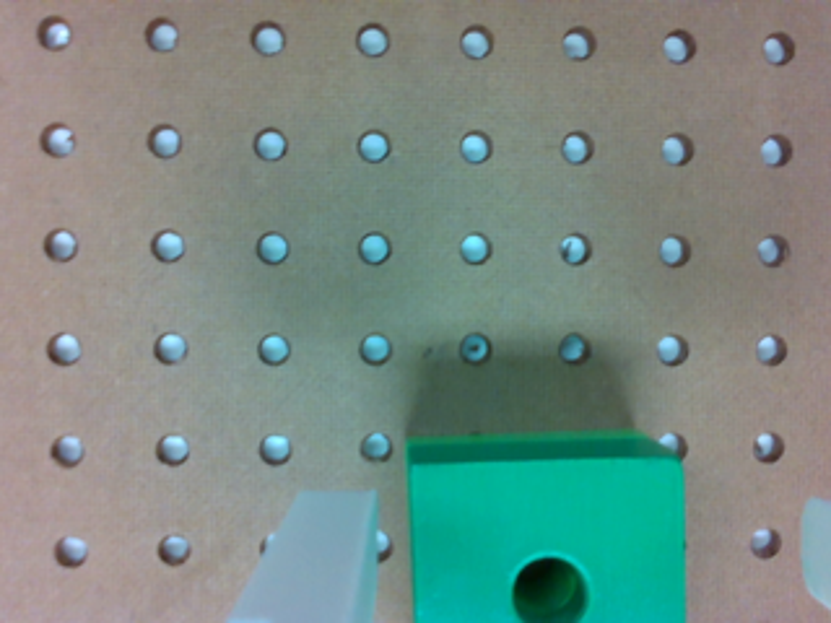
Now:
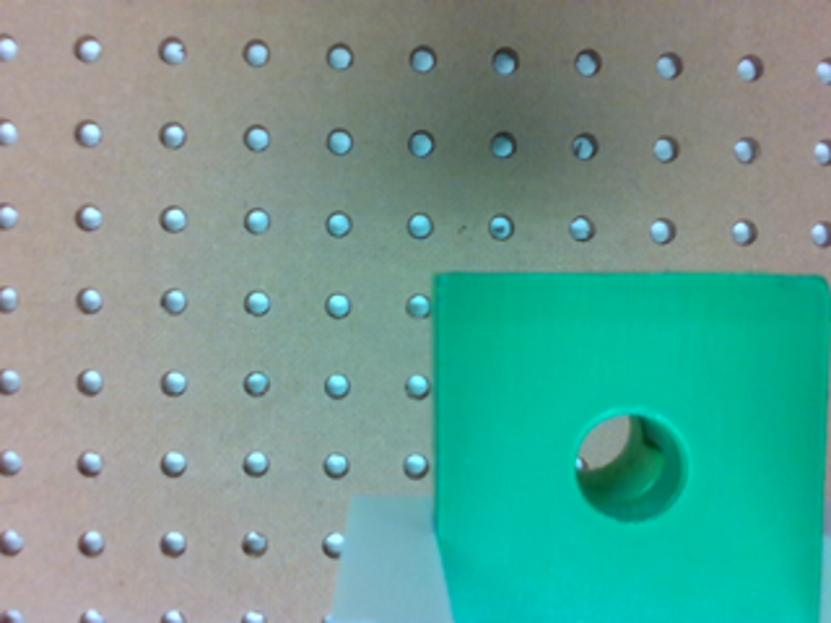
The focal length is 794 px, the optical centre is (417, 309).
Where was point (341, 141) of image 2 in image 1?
[274, 247]
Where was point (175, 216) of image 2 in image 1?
[66, 344]
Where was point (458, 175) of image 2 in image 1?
[420, 286]
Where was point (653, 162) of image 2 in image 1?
[659, 267]
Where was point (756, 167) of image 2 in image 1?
[785, 271]
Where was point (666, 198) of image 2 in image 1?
[675, 310]
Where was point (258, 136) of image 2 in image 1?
[169, 243]
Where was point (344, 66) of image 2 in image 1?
[275, 155]
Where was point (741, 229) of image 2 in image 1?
[767, 346]
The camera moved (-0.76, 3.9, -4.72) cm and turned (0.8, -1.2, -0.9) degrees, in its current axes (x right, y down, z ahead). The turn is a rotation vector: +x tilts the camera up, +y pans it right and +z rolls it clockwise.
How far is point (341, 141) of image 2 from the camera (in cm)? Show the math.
Match in image 1: (274, 247)
Lens distortion: small
With the camera's turn undone = (274, 247) rotated by (-0.8, 1.2, 0.9) degrees = (292, 256)
Parallax in y = 256 - 141 = 115 px
Pixels from centre = 256 - 309 = -53 px
Depth = (focal length * move down - pixels from centre * move ahead) / parallax = (794 * 3.9 - (-53) * (-4.72)) / 115 = (3096.6 - 250.16) / 115 = 2846.44 / 115 = 24.8 cm
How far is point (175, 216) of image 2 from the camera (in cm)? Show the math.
Match in image 1: (66, 344)
Lens distortion: small
With the camera's turn undone = (66, 344) rotated by (-0.8, 1.2, 0.9) degrees = (85, 349)
Parallax in y = 349 - 216 = 133 px
Pixels from centre = 349 - 309 = 40 px
Depth = (focal length * move down - pixels from centre * move ahead) / parallax = (794 * 3.9 - 40 * (-4.72)) / 133 = (3096.6 - (-188.8)) / 133 = 3285.4 / 133 = 24.7 cm
